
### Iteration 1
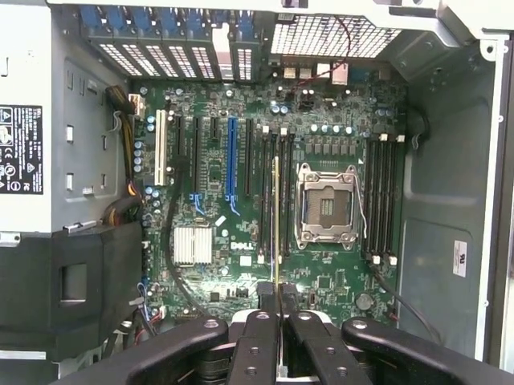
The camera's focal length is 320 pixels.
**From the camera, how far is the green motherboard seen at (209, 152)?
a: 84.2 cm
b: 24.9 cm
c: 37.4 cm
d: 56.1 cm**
c

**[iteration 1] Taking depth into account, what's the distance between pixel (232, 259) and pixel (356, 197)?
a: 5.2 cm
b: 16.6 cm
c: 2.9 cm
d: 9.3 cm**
b


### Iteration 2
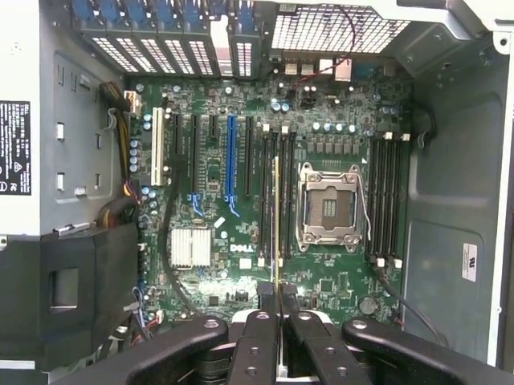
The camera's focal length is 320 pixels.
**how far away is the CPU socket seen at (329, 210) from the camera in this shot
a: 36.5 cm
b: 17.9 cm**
a

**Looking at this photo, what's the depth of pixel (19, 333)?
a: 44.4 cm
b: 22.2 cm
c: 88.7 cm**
b

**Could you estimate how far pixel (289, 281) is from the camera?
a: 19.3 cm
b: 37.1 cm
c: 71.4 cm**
b

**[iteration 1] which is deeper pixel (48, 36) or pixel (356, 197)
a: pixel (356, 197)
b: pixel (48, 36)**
a


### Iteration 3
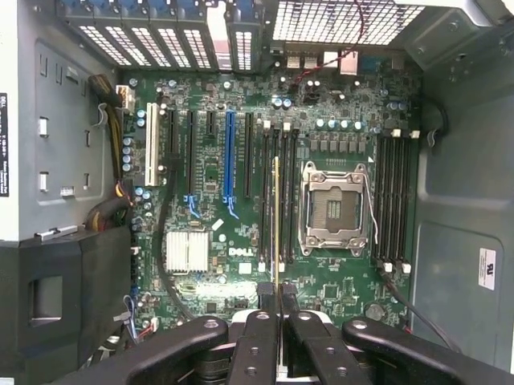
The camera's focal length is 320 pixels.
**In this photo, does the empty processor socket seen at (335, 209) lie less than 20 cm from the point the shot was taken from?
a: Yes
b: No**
b


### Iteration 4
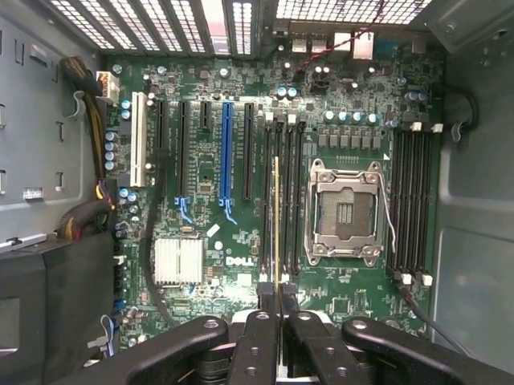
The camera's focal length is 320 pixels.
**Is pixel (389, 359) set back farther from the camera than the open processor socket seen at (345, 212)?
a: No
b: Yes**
a

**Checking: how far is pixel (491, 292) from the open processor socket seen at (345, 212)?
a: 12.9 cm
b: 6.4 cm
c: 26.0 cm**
a

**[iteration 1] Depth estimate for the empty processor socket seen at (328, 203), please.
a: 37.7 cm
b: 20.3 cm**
a

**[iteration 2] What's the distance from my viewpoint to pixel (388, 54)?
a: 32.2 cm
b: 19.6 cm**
a

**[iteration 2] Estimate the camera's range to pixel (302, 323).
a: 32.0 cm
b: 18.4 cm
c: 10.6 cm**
c

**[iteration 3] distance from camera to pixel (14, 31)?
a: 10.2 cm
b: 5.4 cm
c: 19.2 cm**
c

